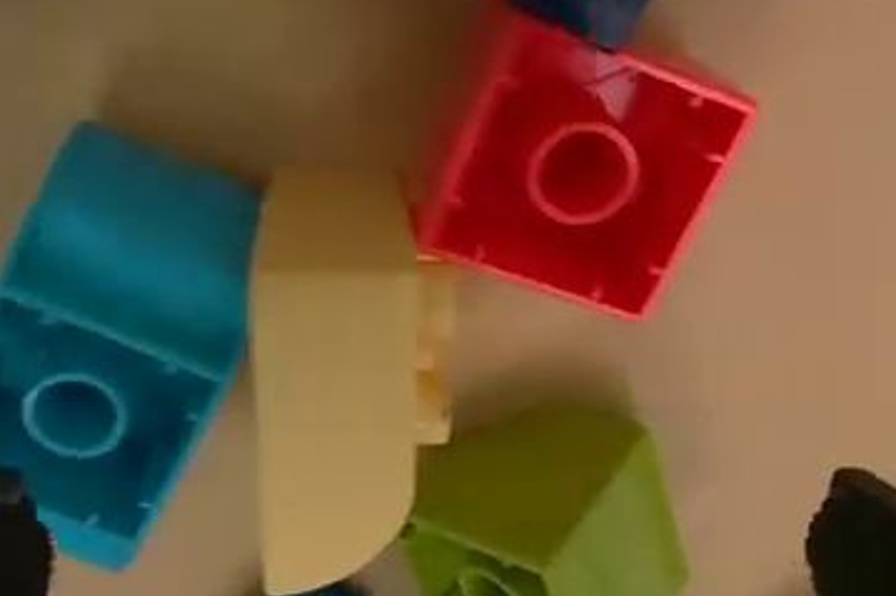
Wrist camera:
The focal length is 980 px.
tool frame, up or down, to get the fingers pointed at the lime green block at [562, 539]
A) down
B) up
A
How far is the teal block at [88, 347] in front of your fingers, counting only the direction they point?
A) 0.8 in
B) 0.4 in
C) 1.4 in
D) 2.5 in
C
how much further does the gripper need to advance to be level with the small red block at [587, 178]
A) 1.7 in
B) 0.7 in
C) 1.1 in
A
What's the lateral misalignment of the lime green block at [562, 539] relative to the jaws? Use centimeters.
2.0 cm right
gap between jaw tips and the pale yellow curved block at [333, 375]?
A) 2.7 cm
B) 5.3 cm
A
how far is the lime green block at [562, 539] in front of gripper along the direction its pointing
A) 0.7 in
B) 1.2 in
B
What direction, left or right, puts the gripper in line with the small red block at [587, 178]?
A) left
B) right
B
